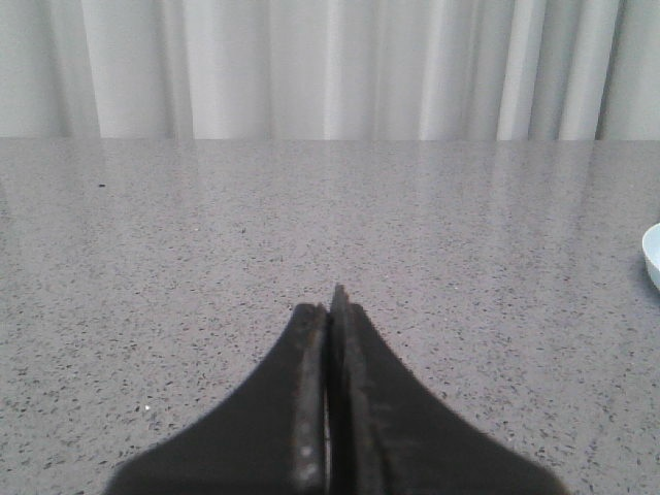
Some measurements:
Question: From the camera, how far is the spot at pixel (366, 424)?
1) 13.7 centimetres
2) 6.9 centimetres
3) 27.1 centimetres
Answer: 2)

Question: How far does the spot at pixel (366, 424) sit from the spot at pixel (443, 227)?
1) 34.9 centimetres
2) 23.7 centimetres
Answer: 1)

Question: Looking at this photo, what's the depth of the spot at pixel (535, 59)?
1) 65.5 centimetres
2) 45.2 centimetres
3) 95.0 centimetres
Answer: 1)

